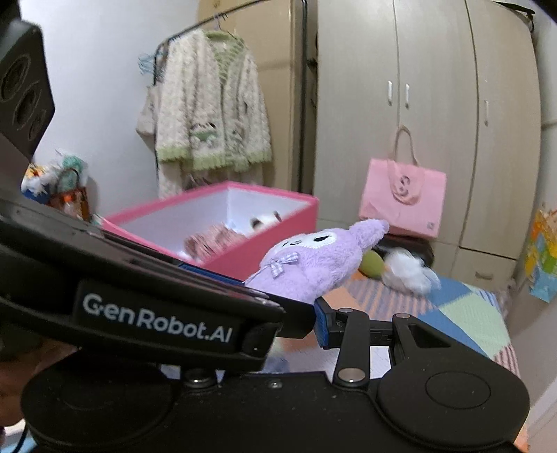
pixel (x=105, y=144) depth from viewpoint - 115.7 centimeters
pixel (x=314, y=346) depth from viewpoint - 27.4 centimeters
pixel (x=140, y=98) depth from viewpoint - 122.6 centimeters
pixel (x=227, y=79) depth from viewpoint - 97.7 centimeters
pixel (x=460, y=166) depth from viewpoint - 81.4 centimeters
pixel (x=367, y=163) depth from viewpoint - 99.6 centimeters
